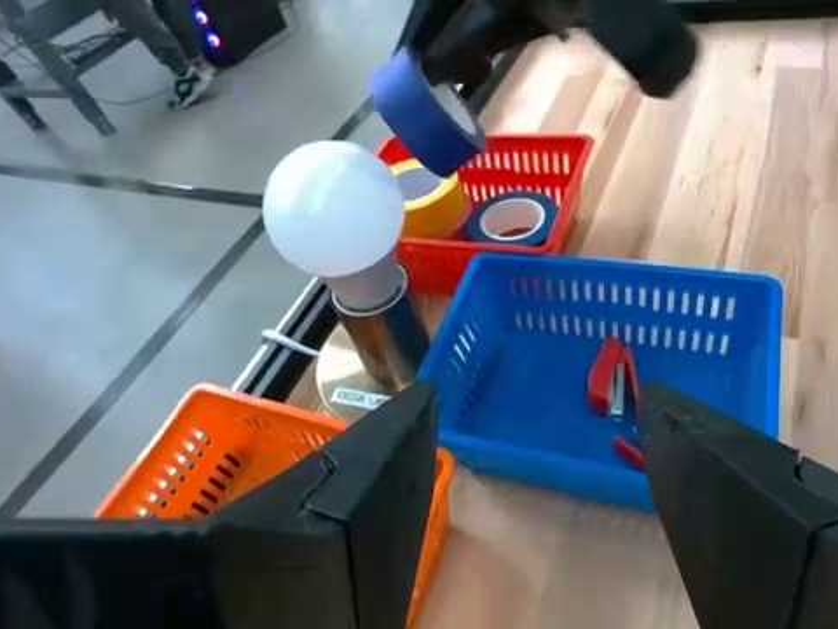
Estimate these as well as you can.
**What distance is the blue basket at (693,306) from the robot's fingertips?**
Approx. 7.8in.

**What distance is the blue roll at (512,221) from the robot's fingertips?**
Approx. 10.9in.

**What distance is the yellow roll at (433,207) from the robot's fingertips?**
Approx. 10.7in.

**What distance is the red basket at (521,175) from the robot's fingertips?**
Approx. 12.3in.

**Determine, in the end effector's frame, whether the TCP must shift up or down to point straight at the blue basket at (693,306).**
Down.

